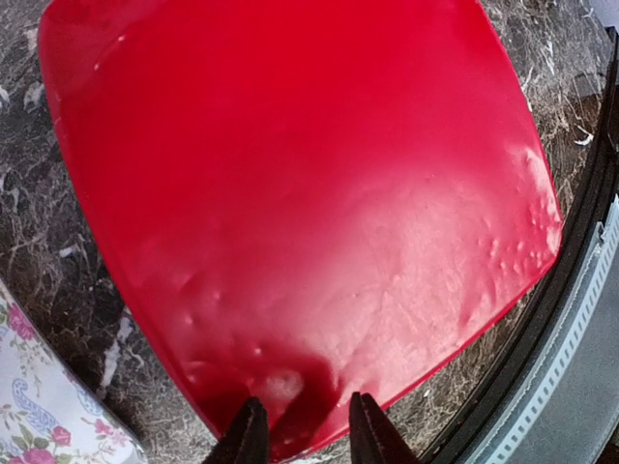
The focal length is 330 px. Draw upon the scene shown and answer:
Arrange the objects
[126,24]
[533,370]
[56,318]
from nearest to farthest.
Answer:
[126,24] < [56,318] < [533,370]

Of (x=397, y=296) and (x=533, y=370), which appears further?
(x=533, y=370)

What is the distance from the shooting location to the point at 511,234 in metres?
0.122

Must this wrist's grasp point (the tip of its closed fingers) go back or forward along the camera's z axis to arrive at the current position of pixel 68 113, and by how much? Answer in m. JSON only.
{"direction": "back", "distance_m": 0.018}

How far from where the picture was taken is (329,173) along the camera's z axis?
9.8cm

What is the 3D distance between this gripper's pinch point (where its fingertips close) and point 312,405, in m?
0.006

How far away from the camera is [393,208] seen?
0.104m

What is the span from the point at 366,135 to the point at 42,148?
0.485 ft

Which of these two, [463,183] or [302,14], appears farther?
[463,183]

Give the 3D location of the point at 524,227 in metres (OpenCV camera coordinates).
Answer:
(0.099, -0.003, 0.125)

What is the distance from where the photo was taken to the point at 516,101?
12.3 cm

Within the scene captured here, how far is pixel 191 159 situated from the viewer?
3.39 inches

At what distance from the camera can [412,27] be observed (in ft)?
0.347

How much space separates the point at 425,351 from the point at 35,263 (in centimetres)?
17.6

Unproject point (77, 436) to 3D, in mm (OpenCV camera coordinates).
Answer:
(-120, 109, 126)

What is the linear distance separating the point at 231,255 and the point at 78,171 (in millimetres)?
50

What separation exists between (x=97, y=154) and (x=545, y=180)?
0.595 ft

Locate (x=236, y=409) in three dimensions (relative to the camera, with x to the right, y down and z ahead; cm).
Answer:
(-2.0, 5.4, 9.1)

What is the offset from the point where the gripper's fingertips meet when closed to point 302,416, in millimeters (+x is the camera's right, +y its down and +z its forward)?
(-2, 5, 4)

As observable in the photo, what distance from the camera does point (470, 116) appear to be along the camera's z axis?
11.4 cm

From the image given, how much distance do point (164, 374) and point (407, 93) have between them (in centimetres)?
16.3

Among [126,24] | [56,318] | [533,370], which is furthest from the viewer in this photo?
[533,370]

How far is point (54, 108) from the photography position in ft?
0.239

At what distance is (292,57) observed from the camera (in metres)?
0.093

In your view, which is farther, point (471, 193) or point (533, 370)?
point (533, 370)

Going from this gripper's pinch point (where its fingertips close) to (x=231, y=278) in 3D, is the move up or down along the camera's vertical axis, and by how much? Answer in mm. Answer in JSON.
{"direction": "up", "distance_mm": 41}
